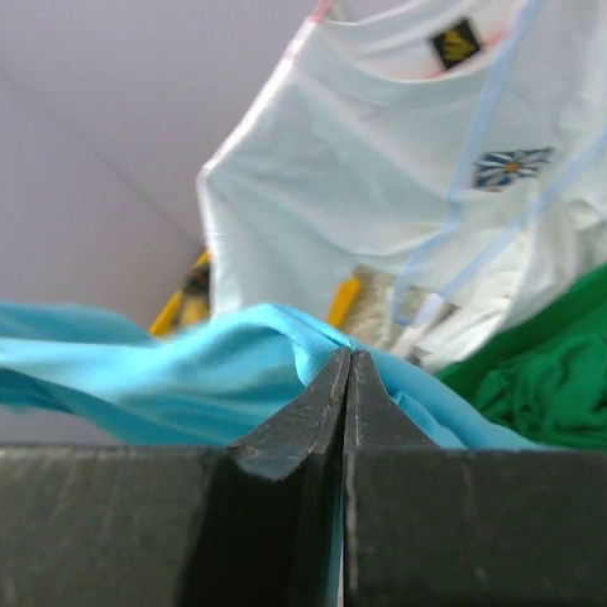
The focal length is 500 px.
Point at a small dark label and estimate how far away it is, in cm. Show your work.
Location: (455, 44)
Opposite edges: (438, 55), (475, 33)
Size in pixels = sqrt((475 - 438)^2 + (55 - 33)^2) = 43 px
Physical size: about 3.5 cm
Distance = focal length * physical size / size in pixels = 500 * 3.5 / 43 = 40.7 cm
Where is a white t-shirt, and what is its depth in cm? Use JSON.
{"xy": [326, 183], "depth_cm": 49.0}
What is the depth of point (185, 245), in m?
1.10
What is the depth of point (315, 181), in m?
0.48
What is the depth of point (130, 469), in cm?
3.3
